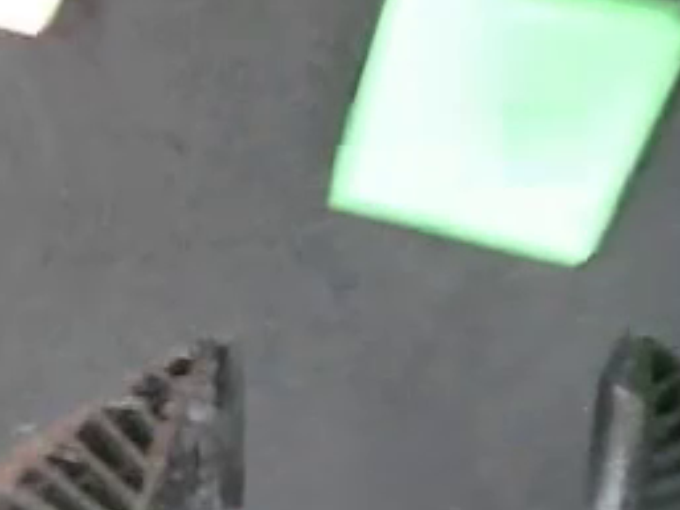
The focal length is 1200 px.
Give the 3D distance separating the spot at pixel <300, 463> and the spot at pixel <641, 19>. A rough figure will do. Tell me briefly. Estimated: 0.09 metres.
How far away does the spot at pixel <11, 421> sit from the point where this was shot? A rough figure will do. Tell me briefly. Maybe 0.19 metres.
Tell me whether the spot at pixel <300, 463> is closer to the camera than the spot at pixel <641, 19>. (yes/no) No
